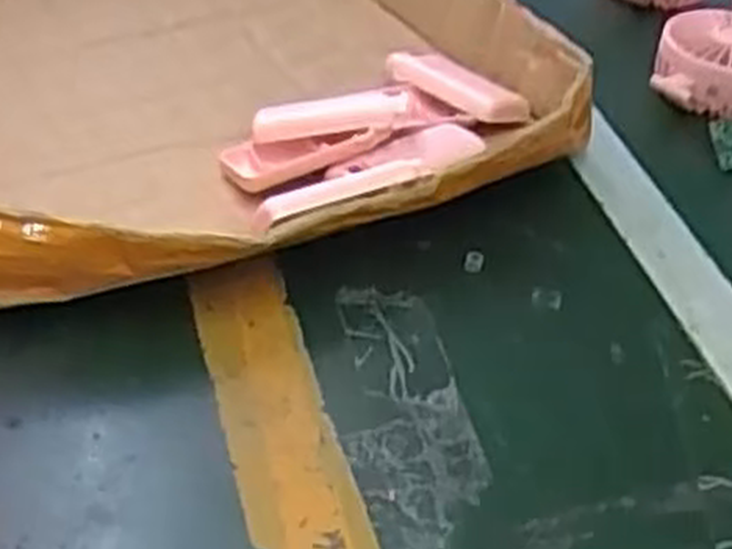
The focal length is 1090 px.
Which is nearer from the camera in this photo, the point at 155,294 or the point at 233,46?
the point at 155,294

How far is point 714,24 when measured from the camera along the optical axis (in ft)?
2.523

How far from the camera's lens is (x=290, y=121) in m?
0.637

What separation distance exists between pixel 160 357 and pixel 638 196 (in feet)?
1.021

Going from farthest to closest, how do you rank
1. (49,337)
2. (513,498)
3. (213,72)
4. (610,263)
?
(213,72) → (610,263) → (49,337) → (513,498)

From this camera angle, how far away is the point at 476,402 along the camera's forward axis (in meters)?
0.506

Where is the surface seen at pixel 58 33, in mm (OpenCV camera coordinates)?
(-210, -164, 742)

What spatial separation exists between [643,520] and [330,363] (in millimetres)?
158

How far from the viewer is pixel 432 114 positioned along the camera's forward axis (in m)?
0.666

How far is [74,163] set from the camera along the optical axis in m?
0.637

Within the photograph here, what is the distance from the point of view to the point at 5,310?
497 mm

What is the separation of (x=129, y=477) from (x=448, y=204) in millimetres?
248

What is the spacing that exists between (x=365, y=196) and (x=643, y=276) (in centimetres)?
16.5

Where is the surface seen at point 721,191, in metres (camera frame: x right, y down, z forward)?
(0.227, -0.052, 0.720)

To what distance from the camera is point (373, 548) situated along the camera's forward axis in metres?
0.433

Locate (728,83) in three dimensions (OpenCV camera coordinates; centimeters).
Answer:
(23.6, -12.4, 74.2)

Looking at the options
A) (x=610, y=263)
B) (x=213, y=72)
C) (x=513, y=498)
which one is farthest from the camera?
(x=213, y=72)

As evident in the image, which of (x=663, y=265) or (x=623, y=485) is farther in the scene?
(x=663, y=265)

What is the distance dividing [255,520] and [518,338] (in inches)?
7.08

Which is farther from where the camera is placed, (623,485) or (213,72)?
(213,72)

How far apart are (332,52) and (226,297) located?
292 mm

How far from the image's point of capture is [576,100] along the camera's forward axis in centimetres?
64.4

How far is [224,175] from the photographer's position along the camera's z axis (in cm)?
61.6
